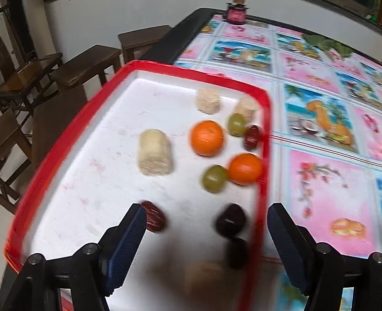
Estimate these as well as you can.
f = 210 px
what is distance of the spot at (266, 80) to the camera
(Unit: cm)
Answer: 32.7 cm.
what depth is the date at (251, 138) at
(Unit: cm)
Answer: 22.1 cm.
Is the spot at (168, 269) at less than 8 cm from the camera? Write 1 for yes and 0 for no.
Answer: 0
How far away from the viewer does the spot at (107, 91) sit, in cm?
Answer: That's 24.6 cm.
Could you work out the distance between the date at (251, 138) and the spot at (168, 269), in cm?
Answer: ~15.7 cm
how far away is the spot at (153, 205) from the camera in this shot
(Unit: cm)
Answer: Maybe 16.9 cm.
